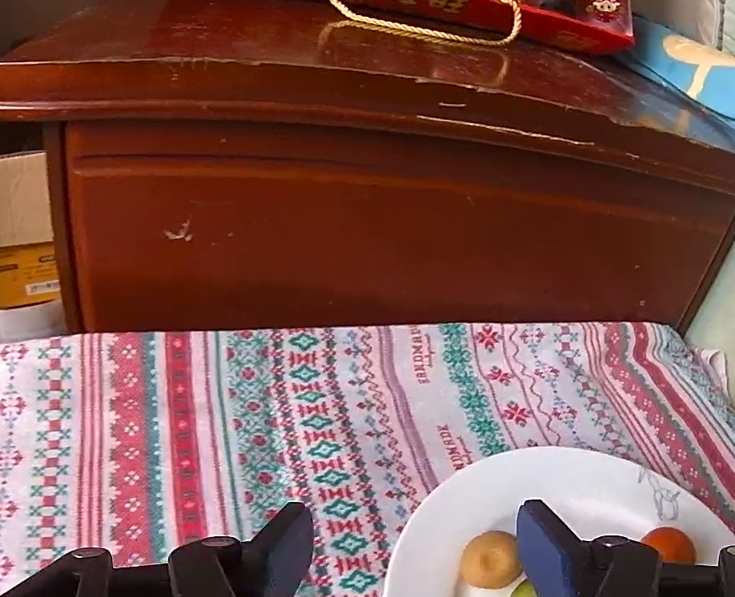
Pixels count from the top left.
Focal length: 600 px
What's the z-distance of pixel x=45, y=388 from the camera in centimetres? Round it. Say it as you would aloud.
Twenty-eight centimetres.
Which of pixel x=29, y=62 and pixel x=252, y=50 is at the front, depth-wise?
Pixel x=29, y=62.
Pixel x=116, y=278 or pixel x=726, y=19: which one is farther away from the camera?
Pixel x=726, y=19.
